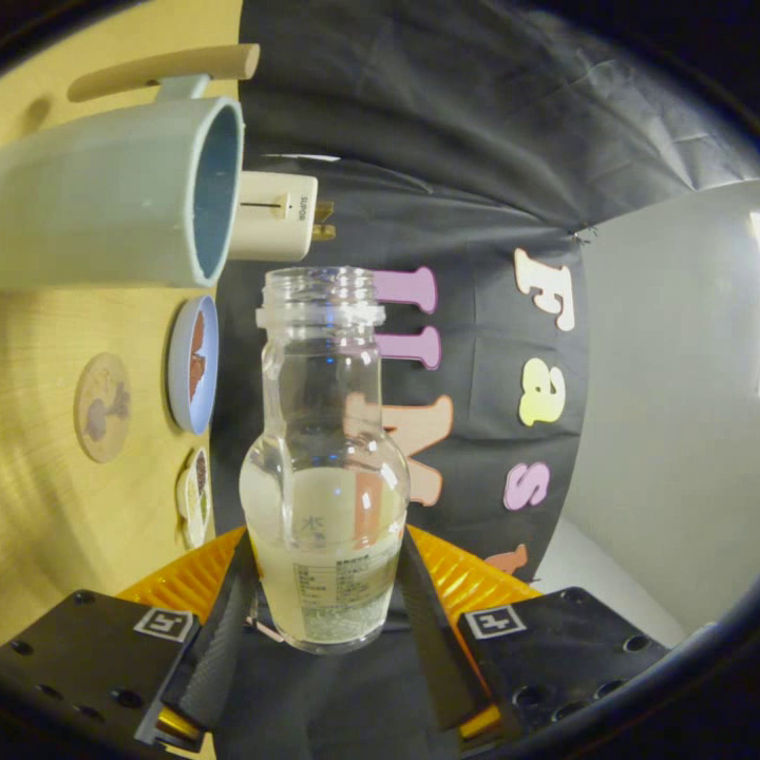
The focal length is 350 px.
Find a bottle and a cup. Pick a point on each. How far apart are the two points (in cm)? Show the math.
Bottle: pixel (323, 481), depth ≈ 10.2 cm
Cup: pixel (145, 223), depth ≈ 8.0 cm
Difference across the image ≈ 10.4 cm
Depth difference = 10.2 − 8.0 = 2.2 cm
Straight-line distance = √(difference across the image² + depth difference²) = √(10.4² + 2.2²) = 10.6 cm
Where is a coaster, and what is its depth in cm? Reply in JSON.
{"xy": [102, 383], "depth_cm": 24.1}
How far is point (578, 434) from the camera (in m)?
1.257
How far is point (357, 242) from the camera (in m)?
0.924
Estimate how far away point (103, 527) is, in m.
0.217
